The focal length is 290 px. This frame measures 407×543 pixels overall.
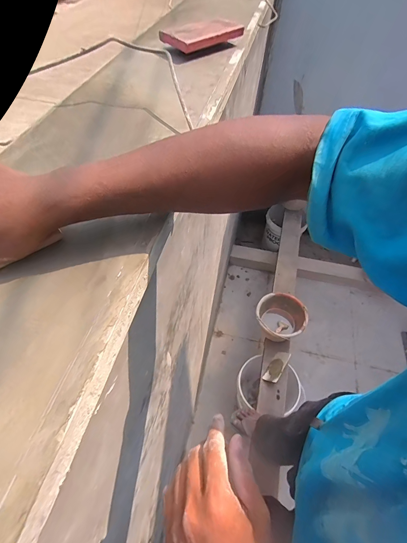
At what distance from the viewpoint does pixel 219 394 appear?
1565 mm

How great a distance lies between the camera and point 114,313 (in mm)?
224

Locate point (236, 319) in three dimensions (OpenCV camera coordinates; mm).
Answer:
(214, 311, 1878)

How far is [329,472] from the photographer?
0.968ft

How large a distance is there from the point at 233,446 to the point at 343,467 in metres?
0.108

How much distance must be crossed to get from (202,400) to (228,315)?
1.846 ft

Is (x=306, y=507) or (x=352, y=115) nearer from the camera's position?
(x=352, y=115)

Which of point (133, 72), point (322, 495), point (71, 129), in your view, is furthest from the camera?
point (133, 72)

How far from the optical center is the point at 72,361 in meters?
0.202

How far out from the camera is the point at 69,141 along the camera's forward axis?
1.200 ft

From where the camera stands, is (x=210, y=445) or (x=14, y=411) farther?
(x=210, y=445)

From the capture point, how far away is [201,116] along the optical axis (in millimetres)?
409

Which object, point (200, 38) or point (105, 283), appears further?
point (200, 38)

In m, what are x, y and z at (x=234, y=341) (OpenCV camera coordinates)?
(0.196, 0.438, 1.795)

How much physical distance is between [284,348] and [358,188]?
1240mm

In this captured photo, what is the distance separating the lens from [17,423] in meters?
0.180

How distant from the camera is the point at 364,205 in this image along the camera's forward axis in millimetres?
190

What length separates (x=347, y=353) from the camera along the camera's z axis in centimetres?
167.1

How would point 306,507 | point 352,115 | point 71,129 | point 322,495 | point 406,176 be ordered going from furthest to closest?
point 71,129 → point 306,507 → point 322,495 → point 352,115 → point 406,176

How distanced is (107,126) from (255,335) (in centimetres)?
160.5

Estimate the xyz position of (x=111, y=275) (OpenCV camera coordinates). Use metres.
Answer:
(-0.079, 0.003, 0.246)

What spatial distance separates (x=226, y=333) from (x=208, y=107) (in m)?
1.534

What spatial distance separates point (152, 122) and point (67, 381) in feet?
1.141
